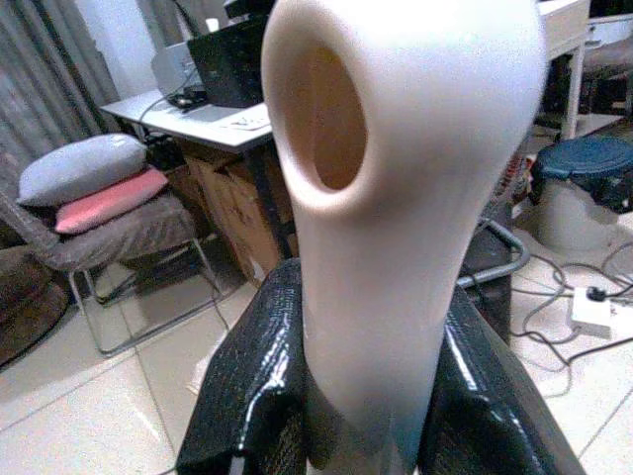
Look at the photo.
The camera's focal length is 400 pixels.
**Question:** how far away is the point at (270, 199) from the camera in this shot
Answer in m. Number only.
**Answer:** 0.867

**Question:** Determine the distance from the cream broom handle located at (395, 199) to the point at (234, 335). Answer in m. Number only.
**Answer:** 0.036

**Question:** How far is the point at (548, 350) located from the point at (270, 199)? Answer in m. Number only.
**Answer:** 0.809

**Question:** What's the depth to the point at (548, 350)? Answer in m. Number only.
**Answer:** 1.031

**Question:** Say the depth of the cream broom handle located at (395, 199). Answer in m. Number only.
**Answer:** 0.058

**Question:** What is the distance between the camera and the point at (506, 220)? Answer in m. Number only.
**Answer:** 1.034

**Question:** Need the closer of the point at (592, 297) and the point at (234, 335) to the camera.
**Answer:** point at (234, 335)

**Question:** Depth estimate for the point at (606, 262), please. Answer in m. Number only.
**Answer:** 1.226

